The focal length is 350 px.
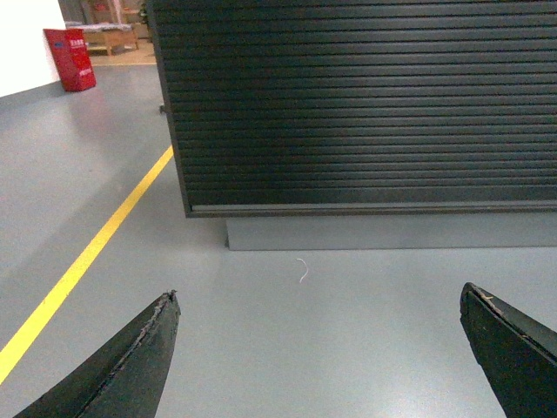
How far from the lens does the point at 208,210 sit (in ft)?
3.040

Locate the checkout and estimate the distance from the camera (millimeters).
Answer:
[365,104], 781 millimeters

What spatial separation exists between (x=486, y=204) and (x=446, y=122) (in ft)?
0.867

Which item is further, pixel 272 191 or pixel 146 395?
pixel 272 191

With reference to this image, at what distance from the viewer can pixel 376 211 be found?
908mm

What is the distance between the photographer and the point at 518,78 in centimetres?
75.1

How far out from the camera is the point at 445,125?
801 mm

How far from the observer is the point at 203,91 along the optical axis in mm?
776

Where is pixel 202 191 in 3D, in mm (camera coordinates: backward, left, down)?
(-906, 216, -65)

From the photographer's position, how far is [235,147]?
0.842 meters

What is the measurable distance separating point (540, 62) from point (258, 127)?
0.614 metres

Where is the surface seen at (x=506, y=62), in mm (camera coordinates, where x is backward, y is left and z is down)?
(-736, -466, -326)

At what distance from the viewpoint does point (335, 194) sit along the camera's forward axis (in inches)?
35.11

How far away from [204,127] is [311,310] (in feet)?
1.666

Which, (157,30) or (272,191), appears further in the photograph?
(272,191)

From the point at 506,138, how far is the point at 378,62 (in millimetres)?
358

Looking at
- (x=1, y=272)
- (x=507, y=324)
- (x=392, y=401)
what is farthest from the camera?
(x=1, y=272)

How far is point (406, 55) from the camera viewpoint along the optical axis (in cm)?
73.3
